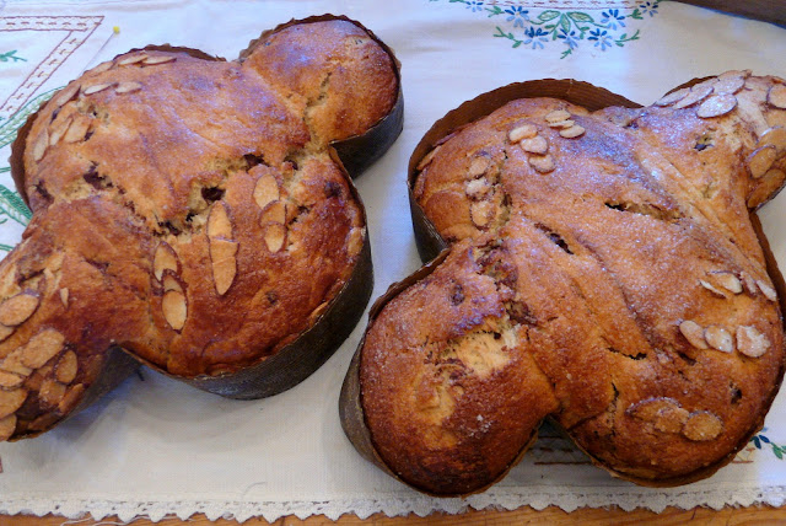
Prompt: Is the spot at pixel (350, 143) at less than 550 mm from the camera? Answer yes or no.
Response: yes

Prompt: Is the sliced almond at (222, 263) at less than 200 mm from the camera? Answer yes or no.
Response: no

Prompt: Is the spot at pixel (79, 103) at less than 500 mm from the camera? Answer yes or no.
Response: yes

